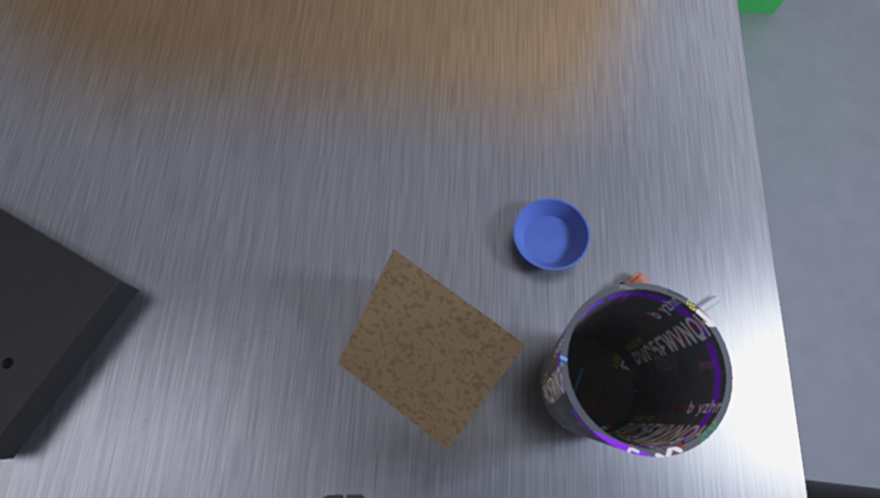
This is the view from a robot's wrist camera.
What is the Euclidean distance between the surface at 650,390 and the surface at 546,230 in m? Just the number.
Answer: 0.138
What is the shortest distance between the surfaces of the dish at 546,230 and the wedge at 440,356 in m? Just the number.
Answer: 0.066
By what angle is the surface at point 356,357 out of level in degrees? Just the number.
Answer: 47
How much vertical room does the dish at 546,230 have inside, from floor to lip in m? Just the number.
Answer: 0.013
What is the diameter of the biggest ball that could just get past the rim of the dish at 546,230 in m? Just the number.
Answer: 0.055
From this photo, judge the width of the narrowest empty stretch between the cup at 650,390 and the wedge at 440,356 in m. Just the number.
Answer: 0.017
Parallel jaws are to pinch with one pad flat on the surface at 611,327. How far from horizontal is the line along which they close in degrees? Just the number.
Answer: 5
